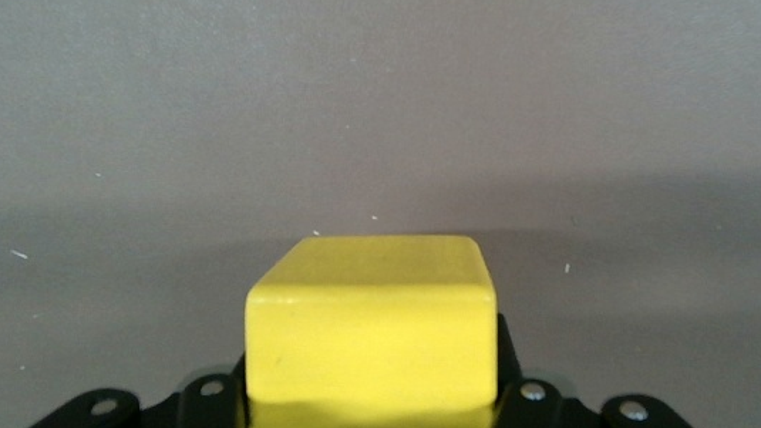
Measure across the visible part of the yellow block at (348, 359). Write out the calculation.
True size ~ 4.8 cm
Opposite edges: (248, 359), (495, 359)
Apparent size = 495 - 248 = 247 px
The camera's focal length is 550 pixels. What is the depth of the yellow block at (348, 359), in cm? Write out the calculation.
Distance from the camera = focal length * true size / apparent size = 550 * 4.8 / 247 = 10.7 cm
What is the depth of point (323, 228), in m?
0.20
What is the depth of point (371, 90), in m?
0.19
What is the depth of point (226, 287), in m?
0.20
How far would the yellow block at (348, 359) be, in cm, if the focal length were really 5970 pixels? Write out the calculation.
Distance from the camera = focal length * true size / apparent size = 5970 * 4.8 / 247 = 116.0 cm
